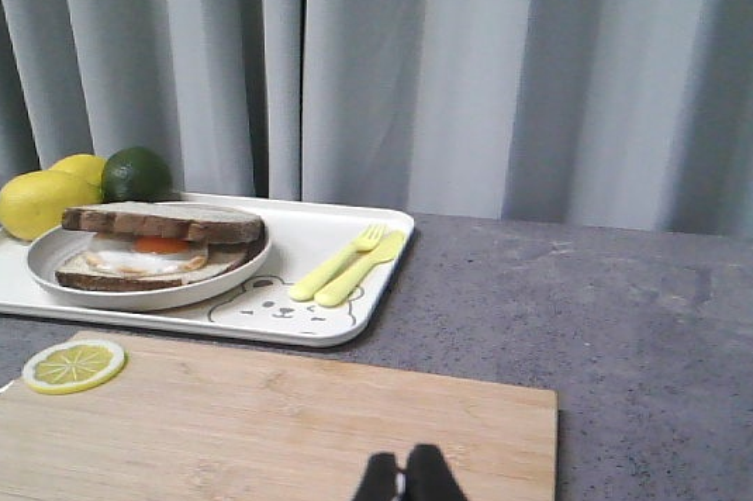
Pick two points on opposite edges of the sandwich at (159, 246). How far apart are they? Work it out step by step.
Physical size ≈ 14.5 cm
Edges: (86, 246), (263, 246)
Size in the image = 263 - 86 = 177 px
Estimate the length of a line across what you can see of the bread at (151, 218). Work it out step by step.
Physical size ≈ 15.6 cm
Edges: (65, 211), (262, 227)
Size in the image = sqrt((262 - 65)^2 + (227 - 211)^2) = 198 px
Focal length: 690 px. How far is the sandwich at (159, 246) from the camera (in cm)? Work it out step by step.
Depth = focal length * physical size / size in the image = 690 * 14.5 / 177 = 56.5 cm
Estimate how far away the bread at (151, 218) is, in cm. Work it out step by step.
Depth = focal length * physical size / size in the image = 690 * 15.6 / 198 = 54.4 cm
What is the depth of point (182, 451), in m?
0.372
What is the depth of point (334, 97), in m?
0.722
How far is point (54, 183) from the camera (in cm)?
64.2
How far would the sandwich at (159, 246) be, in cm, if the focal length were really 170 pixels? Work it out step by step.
Depth = focal length * physical size / size in the image = 170 * 14.5 / 177 = 13.9 cm
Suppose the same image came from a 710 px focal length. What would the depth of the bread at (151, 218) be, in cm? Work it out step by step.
Depth = focal length * physical size / size in the image = 710 * 15.6 / 198 = 55.9 cm
